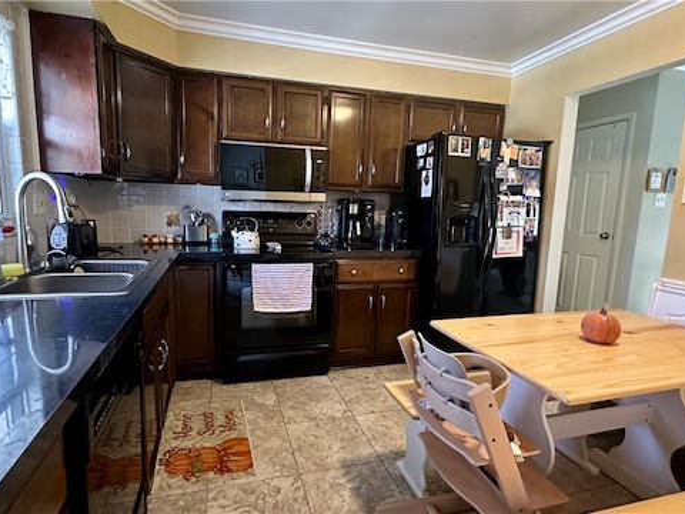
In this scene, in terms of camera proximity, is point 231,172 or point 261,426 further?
point 231,172

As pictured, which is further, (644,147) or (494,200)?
(644,147)

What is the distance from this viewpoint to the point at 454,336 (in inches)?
62.0

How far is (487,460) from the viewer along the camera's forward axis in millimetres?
1149

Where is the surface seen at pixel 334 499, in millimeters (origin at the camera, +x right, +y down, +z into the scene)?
(-38, 1039, 1650)

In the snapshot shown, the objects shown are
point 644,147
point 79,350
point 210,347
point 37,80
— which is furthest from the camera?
point 644,147

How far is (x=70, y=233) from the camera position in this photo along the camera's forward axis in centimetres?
197

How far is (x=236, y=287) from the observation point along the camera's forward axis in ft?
8.39

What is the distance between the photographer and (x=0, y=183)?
175 centimetres

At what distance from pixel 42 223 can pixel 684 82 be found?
4910 mm

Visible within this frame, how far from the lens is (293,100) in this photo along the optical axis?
2895 mm

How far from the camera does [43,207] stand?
209cm

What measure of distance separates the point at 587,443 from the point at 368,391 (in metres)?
1.25

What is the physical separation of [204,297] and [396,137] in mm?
1957

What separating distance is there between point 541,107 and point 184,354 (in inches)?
129

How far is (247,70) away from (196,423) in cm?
239

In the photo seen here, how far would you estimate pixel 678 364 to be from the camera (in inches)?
53.3

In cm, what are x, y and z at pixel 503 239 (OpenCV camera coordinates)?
(120, -13, 293)

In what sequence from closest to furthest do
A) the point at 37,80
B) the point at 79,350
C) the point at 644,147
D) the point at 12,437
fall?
the point at 12,437 → the point at 79,350 → the point at 37,80 → the point at 644,147

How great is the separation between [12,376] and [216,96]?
246cm

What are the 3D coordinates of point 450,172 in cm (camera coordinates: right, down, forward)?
(77, -61, 279)

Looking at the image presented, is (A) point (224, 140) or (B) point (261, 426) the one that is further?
(A) point (224, 140)

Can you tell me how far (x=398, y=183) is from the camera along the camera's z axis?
3.24 metres
